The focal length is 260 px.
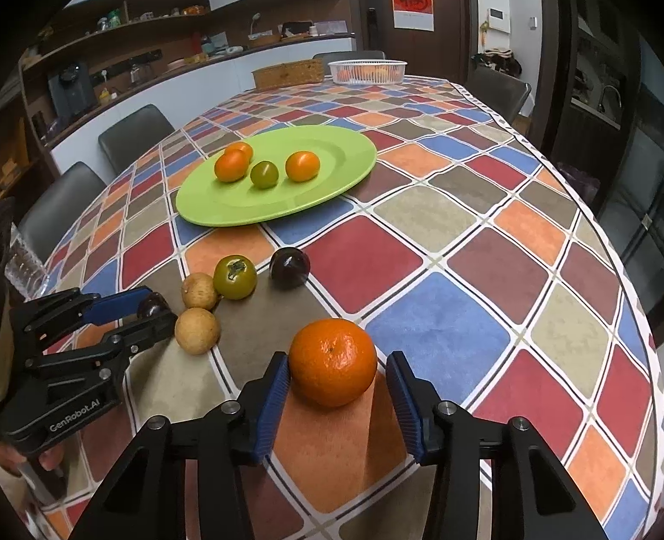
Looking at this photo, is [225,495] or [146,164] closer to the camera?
[225,495]

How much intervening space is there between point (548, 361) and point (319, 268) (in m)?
0.161

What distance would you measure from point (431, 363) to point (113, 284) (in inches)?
11.13

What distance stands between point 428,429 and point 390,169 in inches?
9.73

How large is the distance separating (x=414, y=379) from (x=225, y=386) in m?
0.100

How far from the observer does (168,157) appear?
423 millimetres

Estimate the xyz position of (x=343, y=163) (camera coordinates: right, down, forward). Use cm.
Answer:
(1.1, -10.7, 24.7)

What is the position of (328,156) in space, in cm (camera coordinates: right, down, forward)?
(-0.5, -12.8, 27.6)

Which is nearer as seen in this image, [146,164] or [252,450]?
[252,450]

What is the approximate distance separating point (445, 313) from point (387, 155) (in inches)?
8.30

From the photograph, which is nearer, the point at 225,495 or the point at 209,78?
the point at 225,495

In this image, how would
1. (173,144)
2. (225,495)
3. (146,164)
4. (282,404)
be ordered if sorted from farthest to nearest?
1. (173,144)
2. (146,164)
3. (282,404)
4. (225,495)

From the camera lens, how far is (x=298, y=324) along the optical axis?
14.8cm

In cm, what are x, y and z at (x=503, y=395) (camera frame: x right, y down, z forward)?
(9.0, 6.4, 10.5)

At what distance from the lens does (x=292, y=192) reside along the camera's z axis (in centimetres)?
23.3

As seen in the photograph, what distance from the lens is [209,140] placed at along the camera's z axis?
1.417 feet

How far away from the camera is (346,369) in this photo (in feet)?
0.323

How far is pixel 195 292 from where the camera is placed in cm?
14.4

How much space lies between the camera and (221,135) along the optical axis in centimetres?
43.8

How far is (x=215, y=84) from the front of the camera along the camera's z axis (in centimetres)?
130.1

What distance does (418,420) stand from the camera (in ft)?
0.228

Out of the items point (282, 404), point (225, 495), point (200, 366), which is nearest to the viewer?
point (225, 495)

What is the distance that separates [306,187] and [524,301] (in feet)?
0.669
